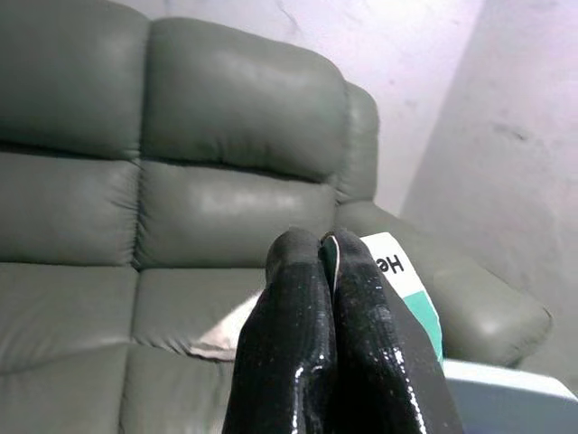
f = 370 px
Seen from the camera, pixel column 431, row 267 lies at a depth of 833mm.
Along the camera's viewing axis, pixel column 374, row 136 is 1125mm out.
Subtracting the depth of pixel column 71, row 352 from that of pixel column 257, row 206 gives 341mm.
